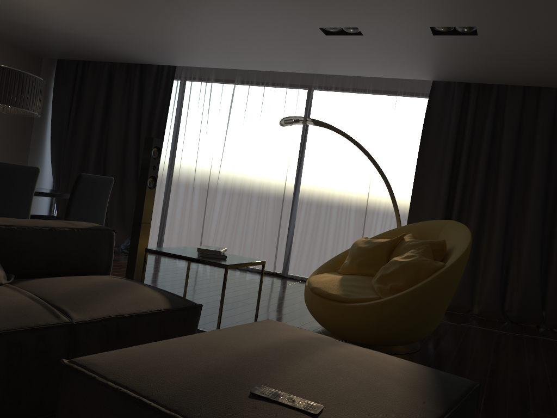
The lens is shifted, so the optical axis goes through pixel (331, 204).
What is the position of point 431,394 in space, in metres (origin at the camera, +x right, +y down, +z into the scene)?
(0.33, 0.63, 1.58)

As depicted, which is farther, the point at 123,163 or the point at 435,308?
the point at 123,163

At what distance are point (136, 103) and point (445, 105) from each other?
4.15 meters

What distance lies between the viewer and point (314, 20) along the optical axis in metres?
4.00

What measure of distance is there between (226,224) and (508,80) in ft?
12.6

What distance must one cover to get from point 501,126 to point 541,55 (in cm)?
122

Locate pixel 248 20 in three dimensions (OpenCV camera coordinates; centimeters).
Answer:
(-73, -162, 423)

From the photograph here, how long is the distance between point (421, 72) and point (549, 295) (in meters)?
2.70

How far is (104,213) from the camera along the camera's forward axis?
418cm

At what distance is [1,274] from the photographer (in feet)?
6.76

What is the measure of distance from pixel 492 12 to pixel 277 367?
2.96 metres

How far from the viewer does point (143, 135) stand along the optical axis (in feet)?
21.4

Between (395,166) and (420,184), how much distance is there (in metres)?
0.54

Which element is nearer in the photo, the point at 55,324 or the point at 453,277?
the point at 55,324

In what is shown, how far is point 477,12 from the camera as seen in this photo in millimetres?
3429

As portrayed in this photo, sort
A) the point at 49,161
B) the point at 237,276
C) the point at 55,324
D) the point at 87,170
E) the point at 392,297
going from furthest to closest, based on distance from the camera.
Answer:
the point at 49,161 > the point at 87,170 > the point at 237,276 > the point at 392,297 > the point at 55,324

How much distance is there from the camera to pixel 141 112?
6.66 meters

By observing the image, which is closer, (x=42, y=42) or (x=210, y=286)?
(x=210, y=286)

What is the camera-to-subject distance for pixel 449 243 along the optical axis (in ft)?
12.2

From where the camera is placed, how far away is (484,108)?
207 inches

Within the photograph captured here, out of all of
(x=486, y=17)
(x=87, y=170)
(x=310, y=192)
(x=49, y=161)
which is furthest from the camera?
(x=49, y=161)

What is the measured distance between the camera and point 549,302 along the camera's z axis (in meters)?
5.05

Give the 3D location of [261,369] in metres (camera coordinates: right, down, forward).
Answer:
(-0.22, 0.51, 1.48)
